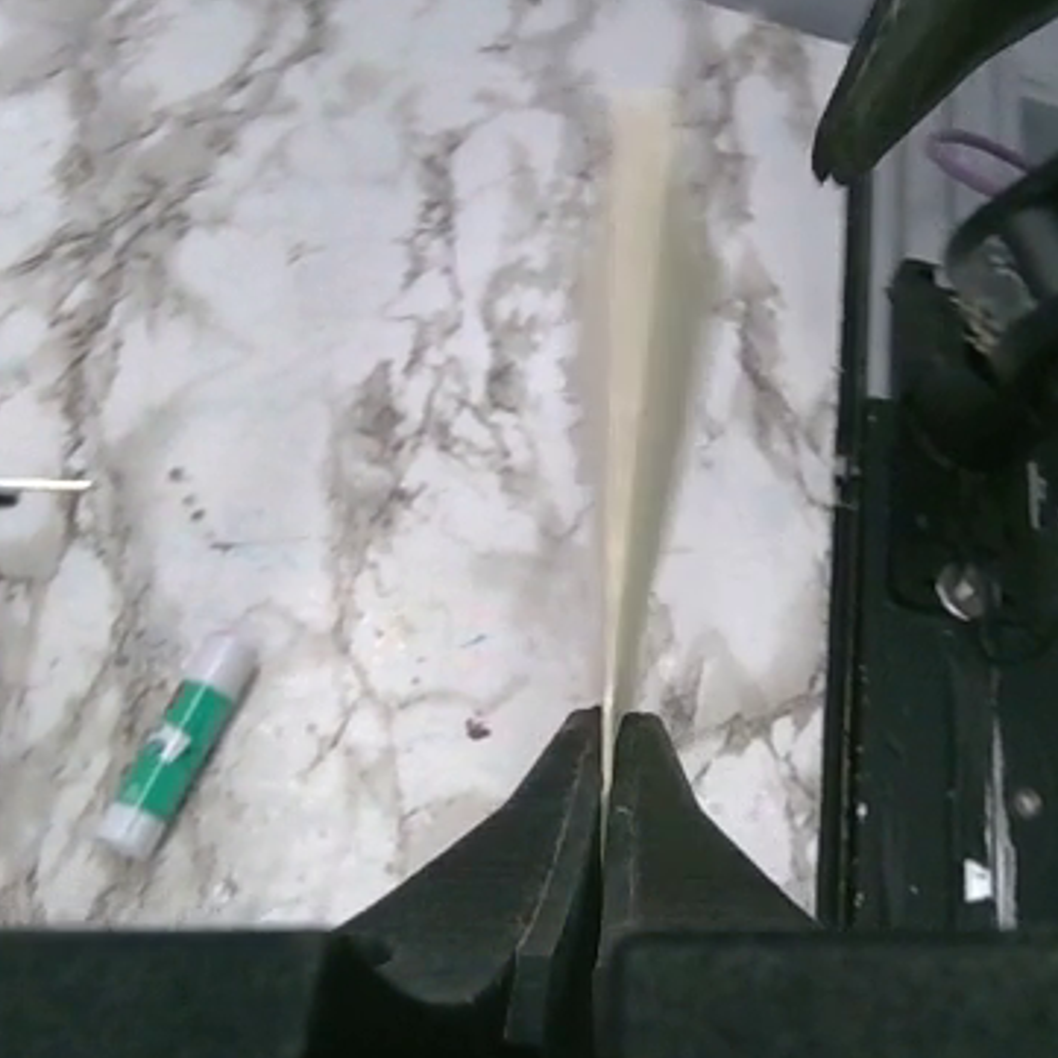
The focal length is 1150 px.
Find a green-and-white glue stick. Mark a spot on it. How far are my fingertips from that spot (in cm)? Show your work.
Where the fingertips would meet: pixel (616, 740), depth ≈ 14.9 cm
Green-and-white glue stick: pixel (153, 786), depth ≈ 38.3 cm
Ahead = object depth - fingertip depth = 38.3 - 14.9 = 23.4 cm
Right of the fingertips ≈ -16.6 cm
Down from the fingertips ≈ 4.6 cm
Straight-line distance = √(ahead² + right² + down²) = √(23.4² + (-16.6)² + 4.6²) = 29.1 cm
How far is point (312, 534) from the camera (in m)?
0.456
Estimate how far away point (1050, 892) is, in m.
0.471
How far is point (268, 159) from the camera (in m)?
0.529
